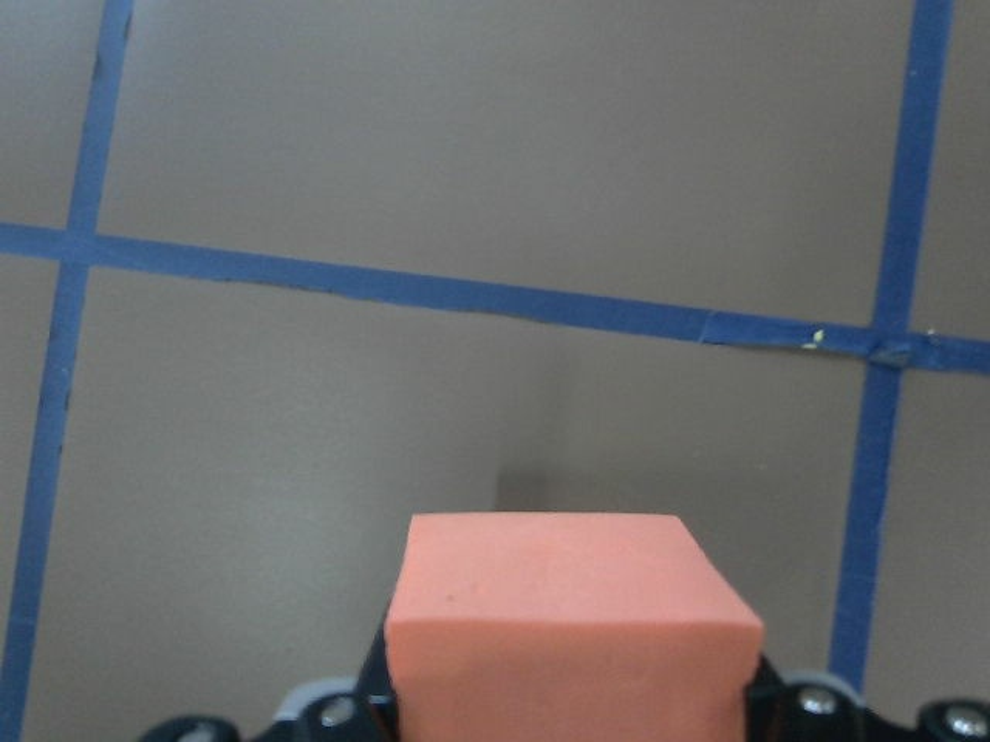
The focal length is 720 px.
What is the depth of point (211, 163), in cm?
22.2
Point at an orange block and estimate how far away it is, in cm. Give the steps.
Pixel: (542, 626)
Edge pixels: (385, 627), (761, 627)
Size in the image = 761 - 385 = 376 px
Actual size ≈ 6.2 cm
Depth = focal length · actual size / size in the image = 720 · 6.2 / 376 = 11.9 cm
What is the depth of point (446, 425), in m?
0.210
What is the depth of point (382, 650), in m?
0.128
